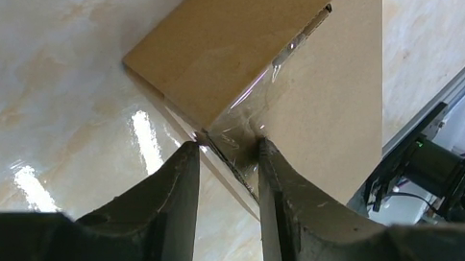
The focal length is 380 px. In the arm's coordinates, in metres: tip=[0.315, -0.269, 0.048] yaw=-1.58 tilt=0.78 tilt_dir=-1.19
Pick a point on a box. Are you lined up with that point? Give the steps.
Box: pixel (269, 52)
Spot straight below the gripper: (226, 149)
Offset right in the picture ~ 0.010 m
Offset up in the picture ~ 0.044 m
Picture right, in the arm's axes = (cos(yaw), sin(yaw)) = (cos(-1.58), sin(-1.58)) = (-0.009, -1.000)
Picture up, in the arm's axes = (-sin(yaw), cos(yaw)) = (1.000, -0.009)
Move = offset right * picture right + offset up * picture up = 0.010 * (-0.009, -1.000) + 0.044 * (1.000, -0.009) = (0.044, -0.010) m
Target = tip + move = (0.315, -0.269) + (0.044, -0.010) = (0.359, -0.279) m
Length of the move = sqrt(0.044**2 + (-0.010)**2) = 0.045 m
Lined up (within 0.02 m)? 0.045 >= 0.02, so no
